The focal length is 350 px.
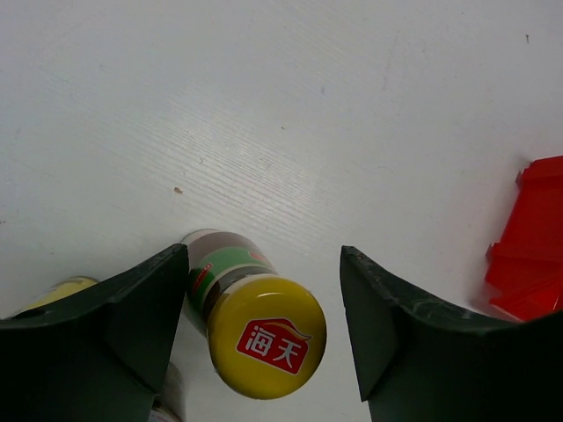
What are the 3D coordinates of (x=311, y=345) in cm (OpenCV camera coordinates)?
(1.0, 3.6, 9.4)

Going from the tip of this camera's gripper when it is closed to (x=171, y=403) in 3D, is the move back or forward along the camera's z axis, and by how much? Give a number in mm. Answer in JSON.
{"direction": "forward", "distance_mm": 48}

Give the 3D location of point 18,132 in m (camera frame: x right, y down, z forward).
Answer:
(-0.177, -0.057, 0.235)

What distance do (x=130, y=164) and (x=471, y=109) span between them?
1.090 ft

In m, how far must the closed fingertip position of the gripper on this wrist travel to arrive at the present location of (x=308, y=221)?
0.151

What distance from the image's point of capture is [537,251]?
0.308 meters

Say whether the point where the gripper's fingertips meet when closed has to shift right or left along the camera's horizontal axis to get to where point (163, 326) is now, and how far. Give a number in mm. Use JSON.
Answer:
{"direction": "left", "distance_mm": 33}

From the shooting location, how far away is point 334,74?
1.008 feet

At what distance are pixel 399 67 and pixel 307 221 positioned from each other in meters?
0.176

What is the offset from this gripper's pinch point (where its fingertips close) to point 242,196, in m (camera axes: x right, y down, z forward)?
(-0.021, -0.031, 0.130)

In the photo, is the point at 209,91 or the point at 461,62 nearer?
the point at 209,91

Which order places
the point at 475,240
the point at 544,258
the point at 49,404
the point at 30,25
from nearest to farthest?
the point at 49,404 → the point at 30,25 → the point at 544,258 → the point at 475,240

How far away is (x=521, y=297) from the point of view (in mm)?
304

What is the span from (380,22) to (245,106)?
160mm

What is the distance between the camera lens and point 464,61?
1.152 feet

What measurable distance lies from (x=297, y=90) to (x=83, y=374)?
27.3 centimetres

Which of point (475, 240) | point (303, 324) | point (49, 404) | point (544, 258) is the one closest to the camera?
point (49, 404)

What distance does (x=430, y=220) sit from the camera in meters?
0.333

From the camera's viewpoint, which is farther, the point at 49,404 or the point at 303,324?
the point at 303,324

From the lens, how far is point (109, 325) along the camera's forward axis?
80 mm

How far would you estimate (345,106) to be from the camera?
30.9 cm

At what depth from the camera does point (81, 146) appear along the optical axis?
0.809 feet

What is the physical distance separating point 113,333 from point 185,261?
6.1cm

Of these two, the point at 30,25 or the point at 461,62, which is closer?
the point at 30,25

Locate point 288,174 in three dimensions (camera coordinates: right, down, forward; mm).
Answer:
(11, -34, 292)

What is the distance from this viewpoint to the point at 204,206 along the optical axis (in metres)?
0.271

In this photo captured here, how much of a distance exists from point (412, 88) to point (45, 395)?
0.356 m
